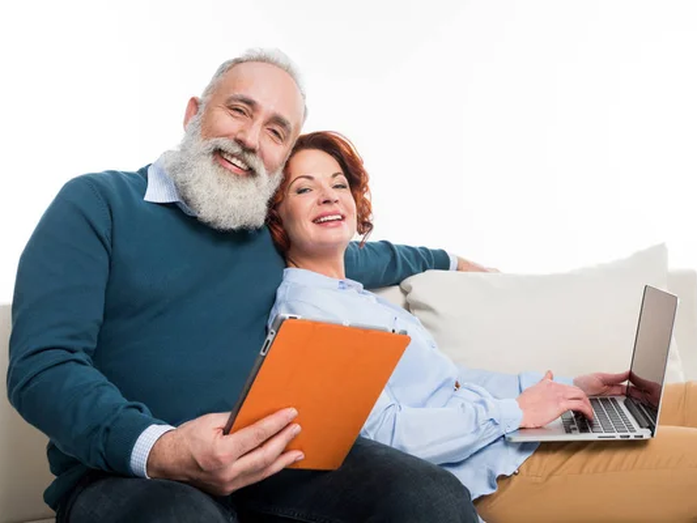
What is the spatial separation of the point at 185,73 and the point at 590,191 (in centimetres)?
168

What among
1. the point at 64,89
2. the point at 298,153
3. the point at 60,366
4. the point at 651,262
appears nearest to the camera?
the point at 60,366

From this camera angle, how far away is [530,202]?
325 cm

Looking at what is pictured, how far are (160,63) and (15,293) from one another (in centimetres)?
178

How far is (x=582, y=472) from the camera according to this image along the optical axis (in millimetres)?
1595

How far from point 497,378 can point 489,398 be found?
0.29 m

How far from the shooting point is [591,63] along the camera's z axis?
3275 millimetres

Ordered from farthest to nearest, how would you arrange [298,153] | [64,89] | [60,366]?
[64,89] > [298,153] > [60,366]

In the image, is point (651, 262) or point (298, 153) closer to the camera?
point (298, 153)

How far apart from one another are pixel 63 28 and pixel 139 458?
217 cm

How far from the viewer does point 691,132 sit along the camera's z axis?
132 inches

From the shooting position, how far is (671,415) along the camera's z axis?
1.99m

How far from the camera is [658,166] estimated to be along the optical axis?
3328mm

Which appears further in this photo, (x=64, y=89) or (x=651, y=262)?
(x=64, y=89)

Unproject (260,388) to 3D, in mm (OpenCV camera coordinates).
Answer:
(-125, 181, 1143)

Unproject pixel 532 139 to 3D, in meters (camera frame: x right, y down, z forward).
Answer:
(0.75, -0.50, 3.24)

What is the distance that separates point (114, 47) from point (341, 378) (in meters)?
2.14

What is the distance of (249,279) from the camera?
1.74 m

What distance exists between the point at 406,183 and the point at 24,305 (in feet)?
6.56

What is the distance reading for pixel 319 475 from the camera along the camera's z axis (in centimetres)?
146

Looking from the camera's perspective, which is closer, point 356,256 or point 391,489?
point 391,489

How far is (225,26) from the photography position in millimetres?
3039

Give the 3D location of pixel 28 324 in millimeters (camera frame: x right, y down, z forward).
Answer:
(-530, 105, 1336)
